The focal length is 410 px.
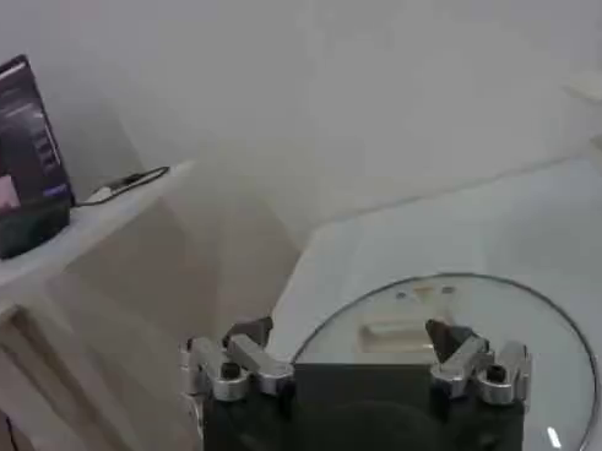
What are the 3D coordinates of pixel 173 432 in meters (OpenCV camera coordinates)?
(-0.397, 0.647, 1.295)

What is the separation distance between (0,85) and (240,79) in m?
0.376

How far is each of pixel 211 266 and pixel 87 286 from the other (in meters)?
0.373

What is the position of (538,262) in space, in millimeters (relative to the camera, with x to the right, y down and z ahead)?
(266, 42, 431)

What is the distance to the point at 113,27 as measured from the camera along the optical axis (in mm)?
720

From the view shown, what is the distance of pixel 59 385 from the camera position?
4.313ft

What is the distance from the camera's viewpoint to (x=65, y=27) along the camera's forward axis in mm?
745

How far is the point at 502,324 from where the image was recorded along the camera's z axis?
37.0 centimetres

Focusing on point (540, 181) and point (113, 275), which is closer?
point (540, 181)

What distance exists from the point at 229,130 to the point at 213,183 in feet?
0.385

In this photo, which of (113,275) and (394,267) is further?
(113,275)

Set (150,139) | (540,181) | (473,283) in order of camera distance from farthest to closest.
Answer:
(150,139), (540,181), (473,283)

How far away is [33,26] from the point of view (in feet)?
2.491

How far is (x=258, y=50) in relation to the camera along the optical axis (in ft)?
2.195

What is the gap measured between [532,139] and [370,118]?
259mm

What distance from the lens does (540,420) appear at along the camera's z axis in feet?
0.935

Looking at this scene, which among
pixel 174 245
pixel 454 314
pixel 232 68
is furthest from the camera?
pixel 174 245

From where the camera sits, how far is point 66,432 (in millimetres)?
1069

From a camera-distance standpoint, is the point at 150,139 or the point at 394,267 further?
the point at 150,139

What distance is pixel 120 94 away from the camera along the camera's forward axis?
77.7 cm

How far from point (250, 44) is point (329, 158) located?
228 millimetres

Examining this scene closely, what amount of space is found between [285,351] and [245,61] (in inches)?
18.63

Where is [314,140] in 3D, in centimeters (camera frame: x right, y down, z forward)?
(2.5, -15.1, 71.6)
